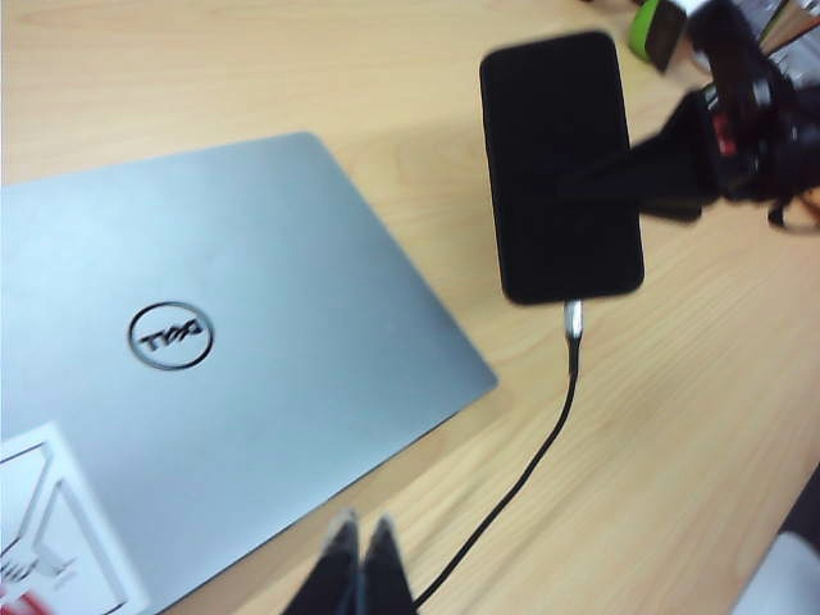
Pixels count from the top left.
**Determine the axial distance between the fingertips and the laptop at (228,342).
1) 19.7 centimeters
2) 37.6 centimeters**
1) 19.7 centimeters

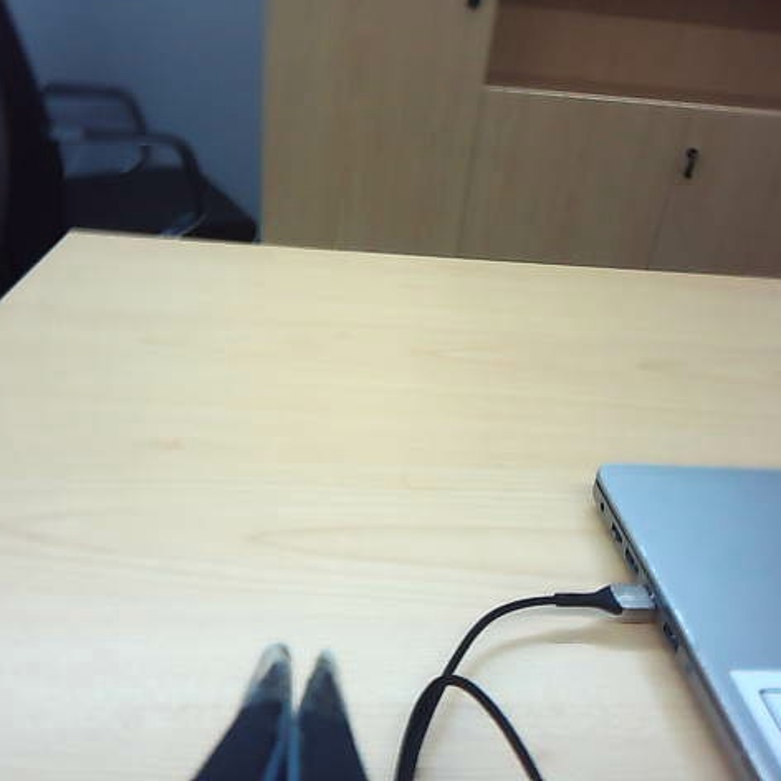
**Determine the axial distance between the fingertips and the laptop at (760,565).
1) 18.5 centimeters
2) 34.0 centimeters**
1) 18.5 centimeters

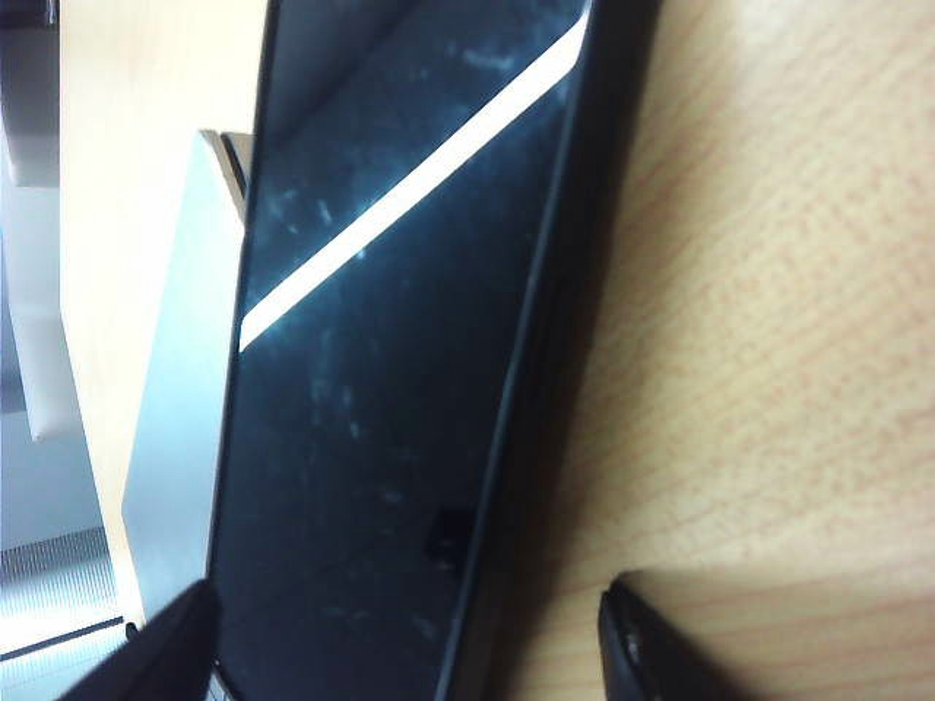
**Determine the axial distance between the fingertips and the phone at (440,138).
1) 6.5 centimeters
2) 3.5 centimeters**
2) 3.5 centimeters

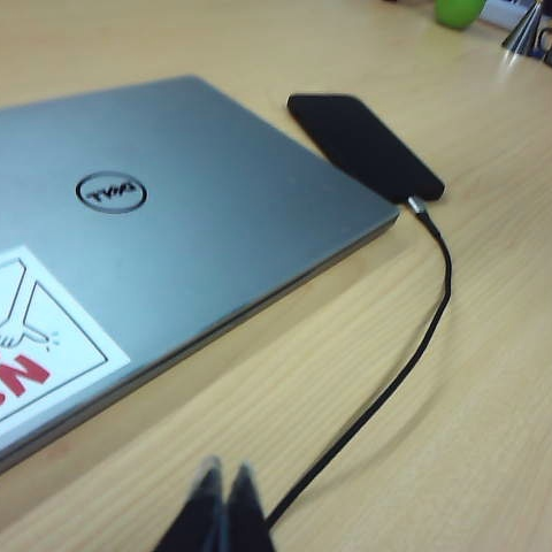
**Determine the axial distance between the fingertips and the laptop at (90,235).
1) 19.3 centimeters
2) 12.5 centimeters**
1) 19.3 centimeters

